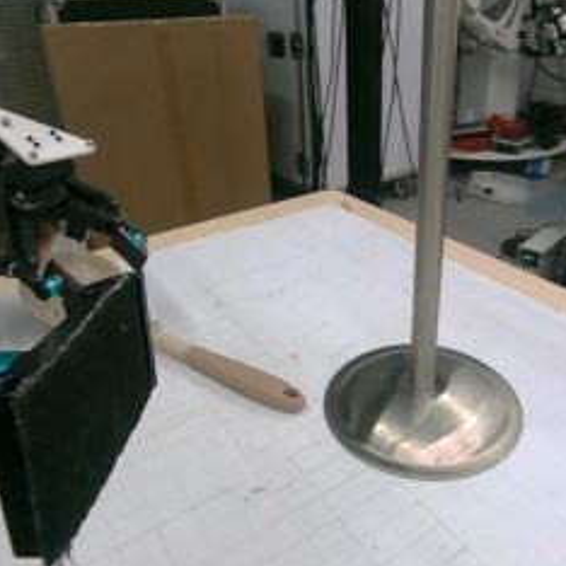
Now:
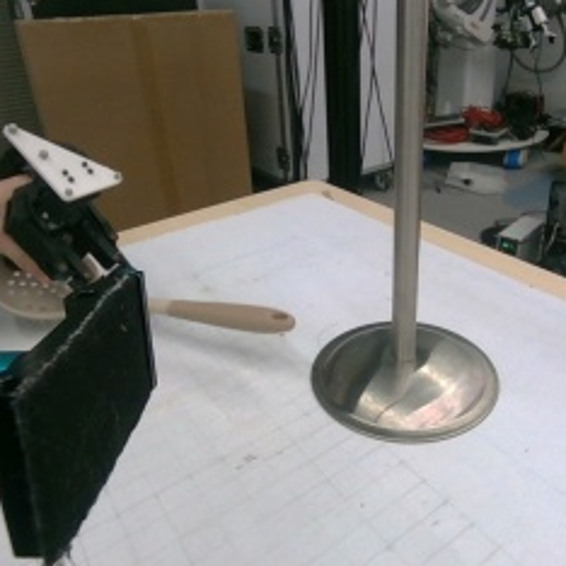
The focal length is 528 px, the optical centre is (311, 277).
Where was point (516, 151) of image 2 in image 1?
[539, 160]
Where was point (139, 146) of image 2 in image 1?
[159, 150]
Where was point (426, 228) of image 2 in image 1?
[448, 242]
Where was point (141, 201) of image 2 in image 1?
[159, 209]
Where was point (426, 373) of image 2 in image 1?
[446, 403]
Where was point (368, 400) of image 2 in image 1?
[383, 430]
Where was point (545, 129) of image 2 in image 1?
out of view
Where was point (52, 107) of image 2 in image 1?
[74, 110]
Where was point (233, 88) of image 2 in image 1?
[254, 93]
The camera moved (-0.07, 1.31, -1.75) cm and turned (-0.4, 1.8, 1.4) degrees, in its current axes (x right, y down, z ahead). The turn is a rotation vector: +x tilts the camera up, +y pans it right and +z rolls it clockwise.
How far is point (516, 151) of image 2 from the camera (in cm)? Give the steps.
Same point in image 1: (539, 160)
Lens distortion: small
Corrected for the turn = (539, 160) rotated by (0.4, -1.8, -1.4) degrees = (517, 152)
Parallax in x = 517 - 516 = 1 px, too small to triangulate
Depth by eye ≈ 307.6 cm
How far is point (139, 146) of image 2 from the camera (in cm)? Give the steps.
Same point in image 1: (159, 150)
Lens distortion: small
Corrected for the turn = (159, 150) rotated by (0.4, -1.8, -1.4) degrees = (137, 149)
Parallax in y = 149 - 146 = 3 px, too small to triangulate
Depth by eye ≈ 205.4 cm
